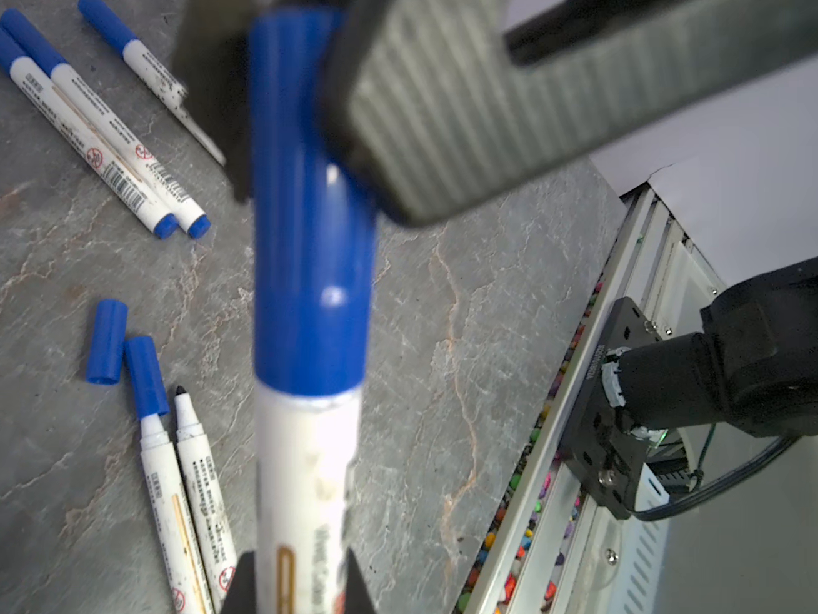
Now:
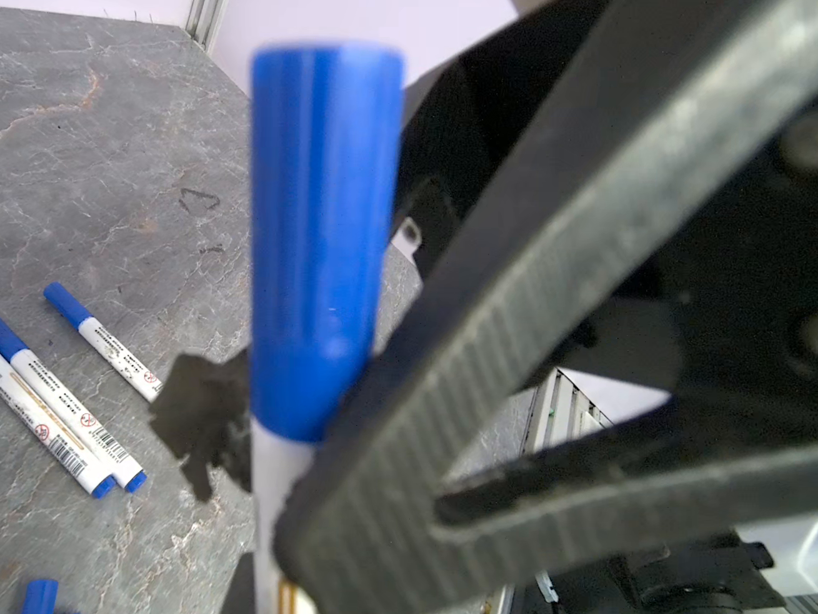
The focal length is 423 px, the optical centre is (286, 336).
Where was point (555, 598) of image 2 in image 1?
[621, 403]
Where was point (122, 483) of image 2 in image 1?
[184, 226]
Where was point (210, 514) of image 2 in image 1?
hidden
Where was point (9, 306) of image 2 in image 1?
[40, 18]
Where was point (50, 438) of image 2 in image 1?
[105, 165]
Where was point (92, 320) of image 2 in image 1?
[137, 43]
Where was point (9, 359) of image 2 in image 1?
[49, 73]
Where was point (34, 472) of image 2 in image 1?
[91, 203]
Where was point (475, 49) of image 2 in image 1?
moved
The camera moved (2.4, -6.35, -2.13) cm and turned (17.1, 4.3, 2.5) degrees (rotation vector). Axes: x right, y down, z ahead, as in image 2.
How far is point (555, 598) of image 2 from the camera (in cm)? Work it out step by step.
In image 1: (621, 403)
Lens distortion: small, but non-square pixels can throw off triangulation
Depth ≈ 34.9 cm
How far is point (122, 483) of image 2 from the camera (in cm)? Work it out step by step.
In image 1: (184, 226)
Lens distortion: small, but non-square pixels can throw off triangulation
Depth ≈ 24.1 cm
